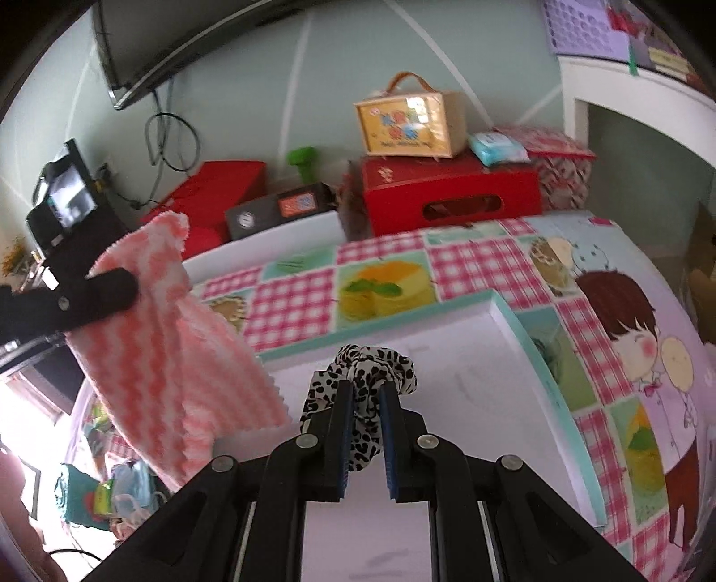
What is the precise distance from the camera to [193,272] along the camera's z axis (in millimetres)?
490

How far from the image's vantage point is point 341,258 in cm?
37.4

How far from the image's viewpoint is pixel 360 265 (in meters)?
0.354

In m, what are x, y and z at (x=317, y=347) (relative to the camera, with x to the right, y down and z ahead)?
(-0.043, 0.030, 0.259)

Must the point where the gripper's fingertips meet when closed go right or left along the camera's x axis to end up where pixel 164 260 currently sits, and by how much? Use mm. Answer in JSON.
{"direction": "left", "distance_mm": 88}

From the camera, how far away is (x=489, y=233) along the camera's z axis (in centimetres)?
33.9

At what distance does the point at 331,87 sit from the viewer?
0.479 metres

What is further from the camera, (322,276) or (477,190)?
(477,190)

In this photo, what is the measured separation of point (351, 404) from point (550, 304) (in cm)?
25.3

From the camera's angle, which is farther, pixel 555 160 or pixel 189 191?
pixel 189 191

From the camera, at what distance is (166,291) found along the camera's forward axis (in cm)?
9.2

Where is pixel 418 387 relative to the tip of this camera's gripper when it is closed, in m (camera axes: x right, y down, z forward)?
(0.046, 0.024, 0.096)

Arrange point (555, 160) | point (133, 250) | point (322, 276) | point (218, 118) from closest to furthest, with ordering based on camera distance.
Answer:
point (133, 250) → point (322, 276) → point (555, 160) → point (218, 118)

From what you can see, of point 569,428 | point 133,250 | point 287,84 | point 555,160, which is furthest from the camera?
point 287,84

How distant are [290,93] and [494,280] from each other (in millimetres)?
626

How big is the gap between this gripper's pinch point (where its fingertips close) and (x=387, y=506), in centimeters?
10.9

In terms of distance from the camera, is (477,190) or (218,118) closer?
(477,190)

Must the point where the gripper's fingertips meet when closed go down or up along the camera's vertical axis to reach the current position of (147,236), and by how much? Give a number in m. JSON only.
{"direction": "up", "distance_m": 0.075}

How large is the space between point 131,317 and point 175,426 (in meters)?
0.055

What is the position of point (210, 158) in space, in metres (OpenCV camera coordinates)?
(-0.424, -0.437, 0.585)

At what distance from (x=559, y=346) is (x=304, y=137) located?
0.683 meters

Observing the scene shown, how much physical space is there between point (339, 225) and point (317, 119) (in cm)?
36.1

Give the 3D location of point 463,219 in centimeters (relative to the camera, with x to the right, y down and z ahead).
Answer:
(17.6, -16.9, 43.7)

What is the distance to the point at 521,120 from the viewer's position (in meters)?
0.489

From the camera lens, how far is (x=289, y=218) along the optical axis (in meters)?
0.431

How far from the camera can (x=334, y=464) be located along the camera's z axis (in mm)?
70

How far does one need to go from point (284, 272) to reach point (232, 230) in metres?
0.152
